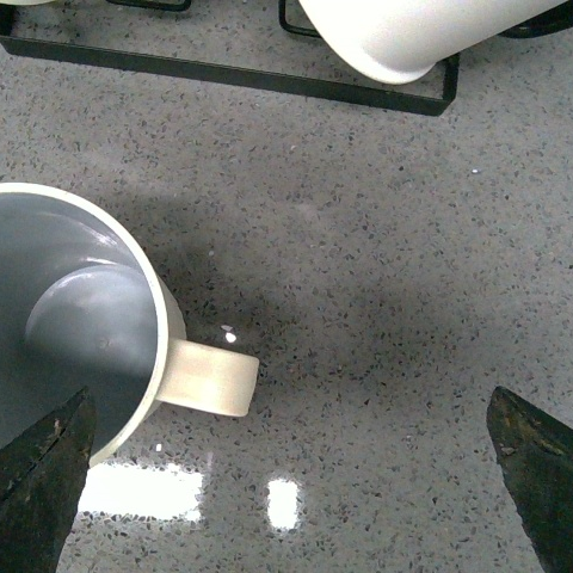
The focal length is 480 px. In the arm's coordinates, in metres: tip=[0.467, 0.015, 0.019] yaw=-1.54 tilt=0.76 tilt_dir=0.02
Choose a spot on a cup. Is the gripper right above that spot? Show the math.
Cup: at (393, 42)
Spot straight below the gripper: (255, 401)
Gap right in the image ≈ 0.038 m
Gap up in the image ≈ 0.112 m
Image right, in the arm's axes = (cos(yaw), sin(yaw)) = (cos(-1.54), sin(-1.54)) = (0.031, -1.000)
Image up, in the arm's axes = (-sin(yaw), cos(yaw)) = (1.000, 0.031)
Move = gap right × image right + gap up × image up = 0.038 × (0.031, -1.000) + 0.112 × (1.000, 0.031) = (0.113, -0.035) m
New position = tip + move = (0.467, 0.015) + (0.113, -0.035) = (0.580, -0.020) m
Length of the move = √(0.113² + (-0.035)²) = 0.118 m
Lined up (within 0.02 m)? 0.118 ≥ 0.02, so no
